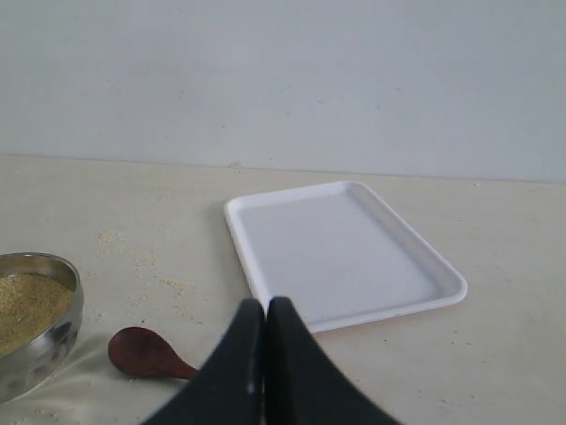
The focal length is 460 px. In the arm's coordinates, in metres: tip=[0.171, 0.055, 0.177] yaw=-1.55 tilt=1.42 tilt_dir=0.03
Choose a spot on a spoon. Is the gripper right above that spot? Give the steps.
Spoon: pixel (141, 353)
Going straight down, the gripper lands: below the image
Error right in the image: about -0.110 m
Error up in the image: about 0.180 m
Image right, in the arm's axes = (cos(yaw), sin(yaw)) = (cos(-1.55), sin(-1.55)) = (0.021, -1.000)
Image up, in the arm's axes = (-sin(yaw), cos(yaw)) = (1.000, 0.021)
Move = error right * image right + error up * image up = -0.110 * (0.021, -1.000) + 0.180 * (1.000, 0.021) = (0.178, 0.114) m
Goal = tip + move = (0.171, 0.055) + (0.178, 0.114) = (0.349, 0.169) m
Distance to move = sqrt(0.178^2 + 0.114^2) = 0.211 m
Lined up (within 0.02 m)? 0.211 >= 0.02, so no
